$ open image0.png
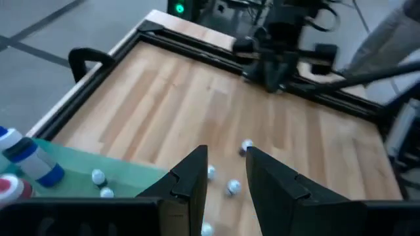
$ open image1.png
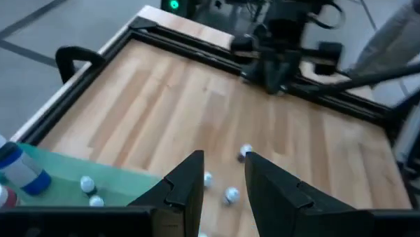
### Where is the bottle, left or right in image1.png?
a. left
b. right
a. left

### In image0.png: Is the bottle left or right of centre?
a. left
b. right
a. left

